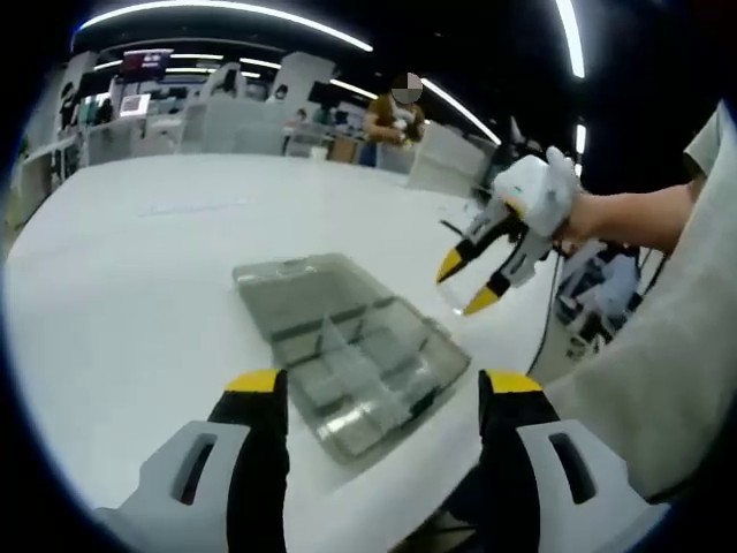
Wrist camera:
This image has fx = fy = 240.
Distance (the spot at <464, 391>, the spot at <295, 167>) (cm)	92.8
closer to camera (the spot at <211, 244> vs the spot at <502, 283>)	spot at <502, 283>
depth of the spot at <207, 207> (cm)	39.8
distance from camera to the spot at <295, 167> (cm)	86.8
direct distance the spot at <211, 244>–the spot at <336, 131> (cm)	390.8
